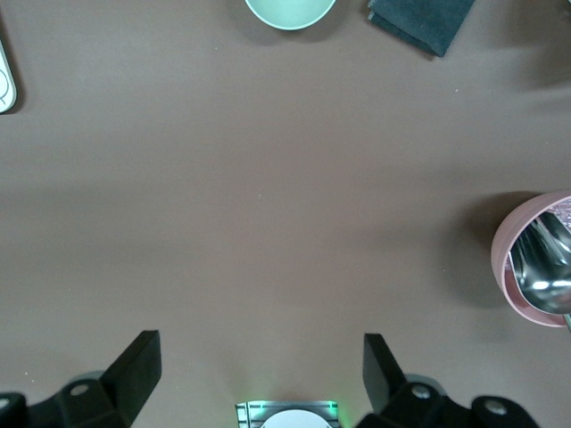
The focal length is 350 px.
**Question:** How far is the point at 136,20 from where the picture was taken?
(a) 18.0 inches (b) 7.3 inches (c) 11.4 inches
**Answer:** a

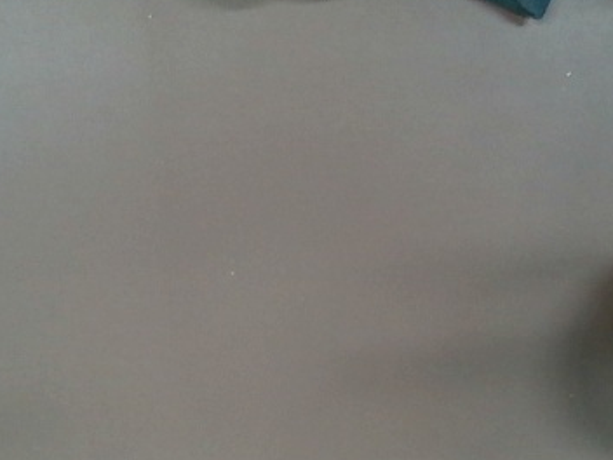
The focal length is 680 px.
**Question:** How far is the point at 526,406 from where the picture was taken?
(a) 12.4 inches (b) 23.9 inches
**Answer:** b

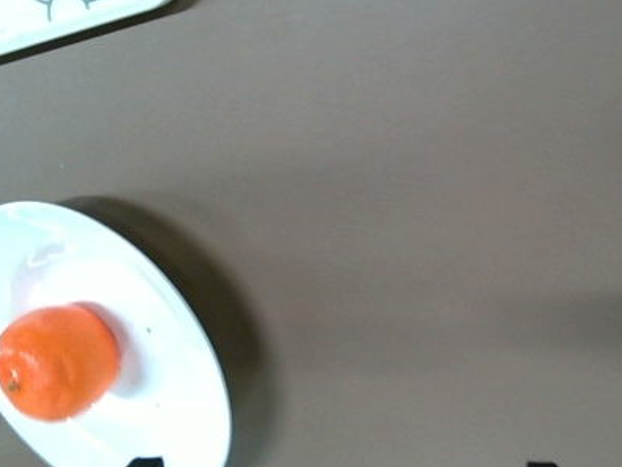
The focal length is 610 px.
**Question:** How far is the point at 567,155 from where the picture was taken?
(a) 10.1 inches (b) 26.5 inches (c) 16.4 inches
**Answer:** a

